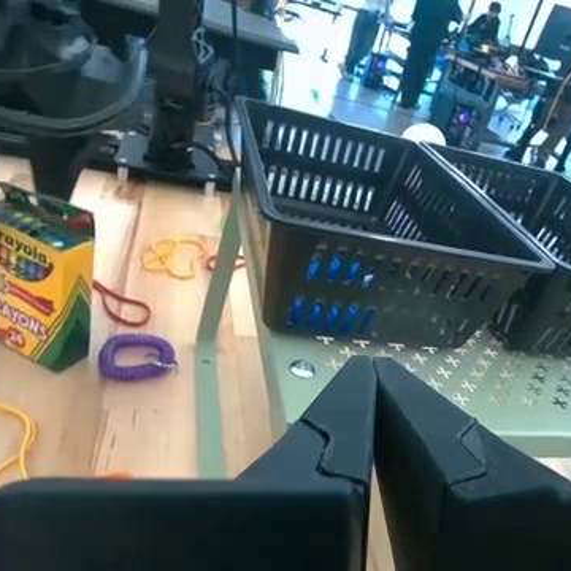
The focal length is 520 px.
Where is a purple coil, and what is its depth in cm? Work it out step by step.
Position in the image: (160, 364)
Endpoints: (99, 357), (175, 357)
Apparent size = 175 - 99 = 76 px
True size ≈ 5.2 cm
Distance from the camera = focal length · true size / apparent size = 520 · 5.2 / 76 = 35.6 cm
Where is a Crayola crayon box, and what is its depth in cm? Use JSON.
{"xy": [37, 264], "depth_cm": 30.9}
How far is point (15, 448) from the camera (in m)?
0.294
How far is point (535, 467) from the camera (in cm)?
6.2
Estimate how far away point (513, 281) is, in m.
0.191
